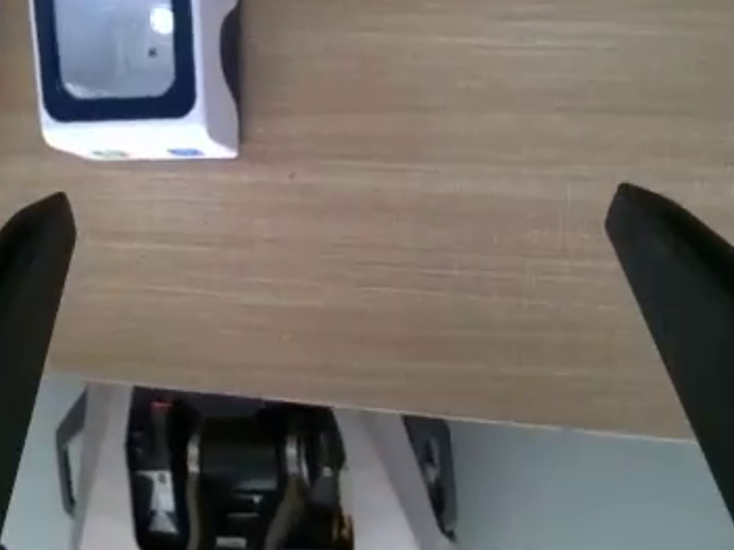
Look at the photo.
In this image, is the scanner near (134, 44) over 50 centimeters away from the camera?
no
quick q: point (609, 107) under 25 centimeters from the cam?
no
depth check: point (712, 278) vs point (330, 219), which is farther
point (330, 219)
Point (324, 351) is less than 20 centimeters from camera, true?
no
